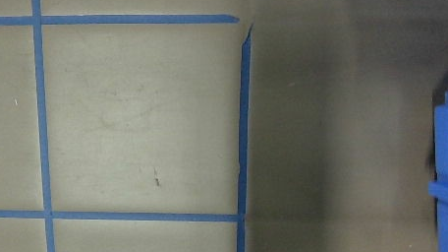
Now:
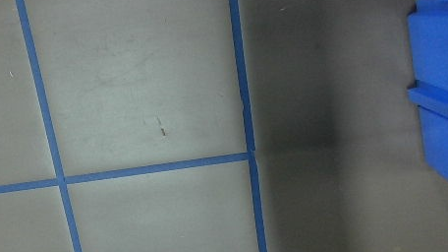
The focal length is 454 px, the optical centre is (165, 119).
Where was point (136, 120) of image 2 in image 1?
[132, 167]
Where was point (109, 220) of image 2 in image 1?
out of view
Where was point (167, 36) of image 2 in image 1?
[176, 91]
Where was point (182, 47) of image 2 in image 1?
[189, 104]
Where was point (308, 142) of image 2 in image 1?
[298, 215]
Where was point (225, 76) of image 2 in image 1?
[227, 138]
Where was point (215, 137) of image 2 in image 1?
[208, 195]
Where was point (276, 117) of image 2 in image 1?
[270, 186]
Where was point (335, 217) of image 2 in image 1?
out of view
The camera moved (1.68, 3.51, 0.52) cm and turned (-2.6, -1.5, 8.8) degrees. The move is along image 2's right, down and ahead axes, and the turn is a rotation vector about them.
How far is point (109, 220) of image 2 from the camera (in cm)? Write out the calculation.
Match in image 1: out of view, so can't triangulate
Depth by eye ≈ 57.3 cm
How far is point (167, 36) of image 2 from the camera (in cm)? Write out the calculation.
Match in image 1: (176, 91)
Lens distortion: small
Corrected for the turn = (176, 91) rotated by (2.6, 1.5, -8.8) degrees = (182, 68)
Parallax in y = 68 - 36 = 32 px
Pixels from centre = 68 - 119 = -51 px
Depth = (focal length · move down - pixels from centre · move ahead) / parallax = (454 · 3.51 - (-51) · 0.52) / 32 = (1593.54 - (-26.52)) / 32 = 1620.06 / 32 = 50.6 cm
